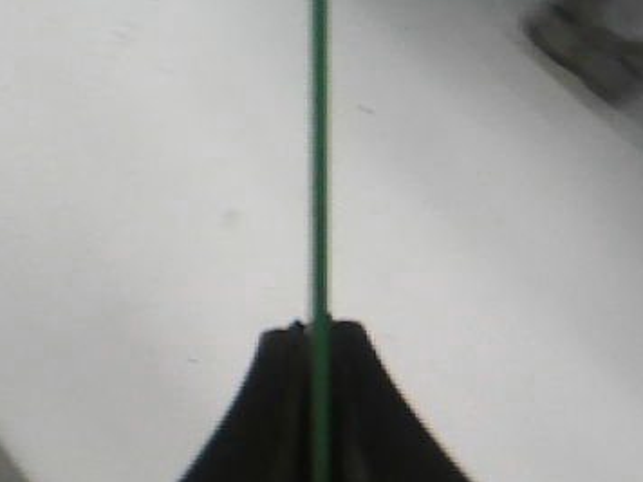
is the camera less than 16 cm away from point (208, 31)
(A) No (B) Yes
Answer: A
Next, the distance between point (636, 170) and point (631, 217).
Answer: 1.4 cm
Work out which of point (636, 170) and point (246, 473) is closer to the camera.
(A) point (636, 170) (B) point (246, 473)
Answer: B
